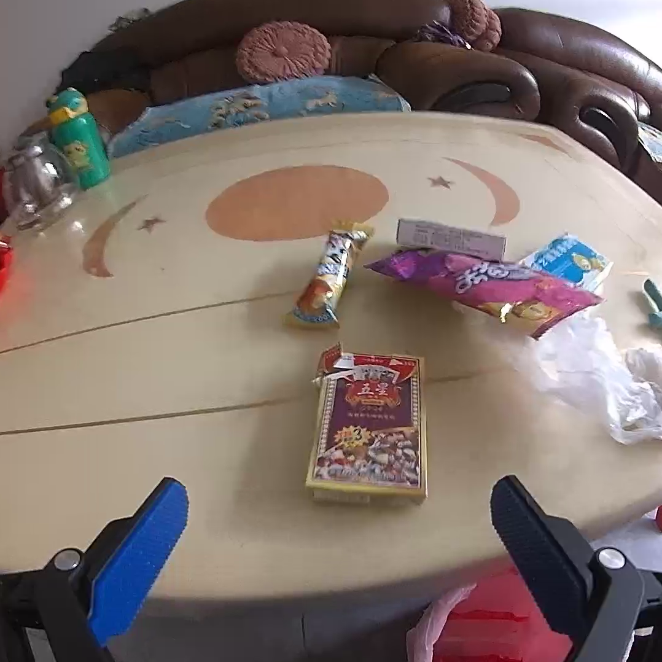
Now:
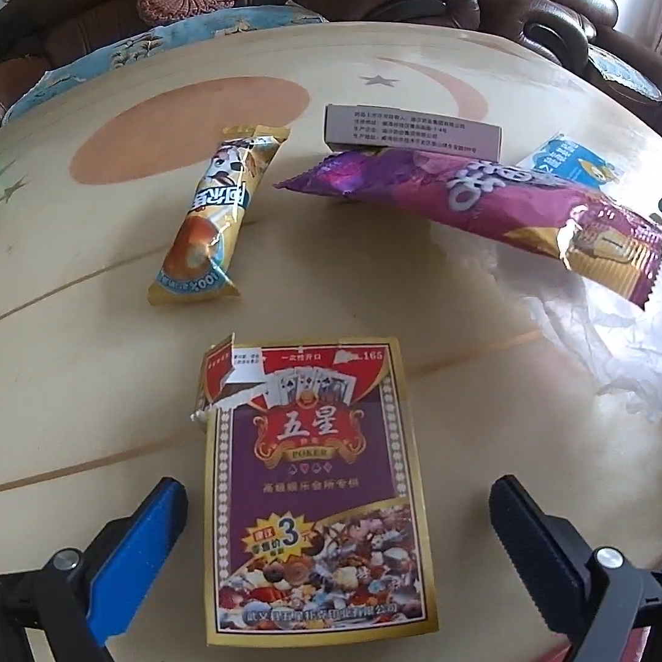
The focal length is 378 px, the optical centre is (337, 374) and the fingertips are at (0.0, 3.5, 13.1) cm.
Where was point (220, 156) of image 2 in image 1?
[332, 242]
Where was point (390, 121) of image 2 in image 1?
[436, 232]
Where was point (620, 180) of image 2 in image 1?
[606, 268]
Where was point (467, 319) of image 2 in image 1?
[469, 355]
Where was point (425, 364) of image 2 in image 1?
[441, 377]
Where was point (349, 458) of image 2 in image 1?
[391, 406]
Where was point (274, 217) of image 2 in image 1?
[362, 286]
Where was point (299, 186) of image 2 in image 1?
[378, 269]
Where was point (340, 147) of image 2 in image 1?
[405, 248]
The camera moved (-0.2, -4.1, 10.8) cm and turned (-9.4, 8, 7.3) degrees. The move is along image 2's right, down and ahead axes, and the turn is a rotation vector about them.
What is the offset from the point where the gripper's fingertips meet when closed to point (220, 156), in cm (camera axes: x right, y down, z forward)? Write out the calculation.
Match in image 1: (332, 242)
Lens distortion: too large to triangulate
Depth: about 14.8 cm
Right of the camera: about -5.4 cm
Down from the camera: about -10.1 cm
From the fingertips = (right, down, depth) - fingertips = (-5.4, -10.1, 14.8) - (0.0, 3.5, 13.1) = (-5.4, -13.6, 1.7) cm
Would the fingertips close on that exact spot? no
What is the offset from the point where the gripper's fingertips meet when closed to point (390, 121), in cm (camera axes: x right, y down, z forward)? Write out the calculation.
Match in image 1: (436, 232)
Lens distortion: too large to triangulate
Depth: about 14.5 cm
Right of the camera: about 2.4 cm
Down from the camera: about -11.7 cm
From the fingertips = (right, down, depth) - fingertips = (2.4, -11.7, 14.5) - (0.0, 3.5, 13.1) = (2.4, -15.2, 1.4) cm
Would the fingertips close on that exact spot? no
